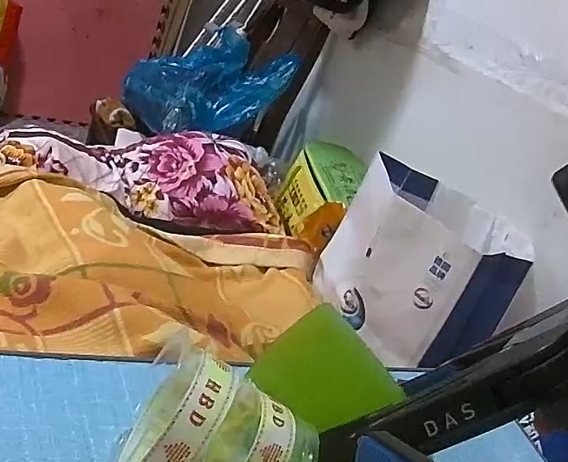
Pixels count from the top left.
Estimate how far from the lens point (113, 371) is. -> Around 309 millimeters.
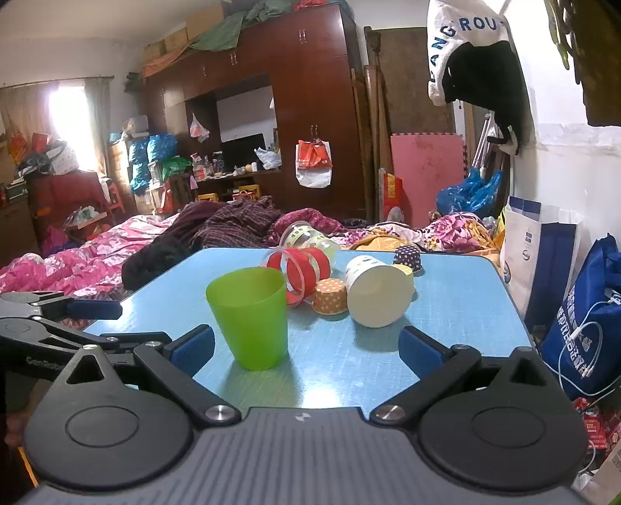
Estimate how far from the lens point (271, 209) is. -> Around 1616 millimeters.
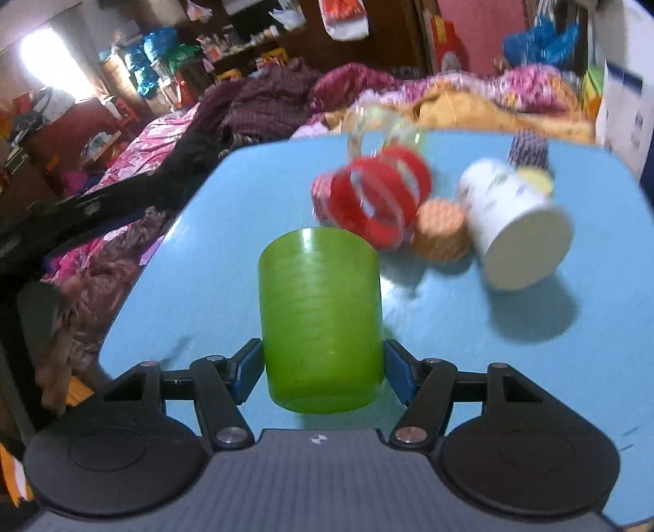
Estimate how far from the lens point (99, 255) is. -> Around 866 millimeters.
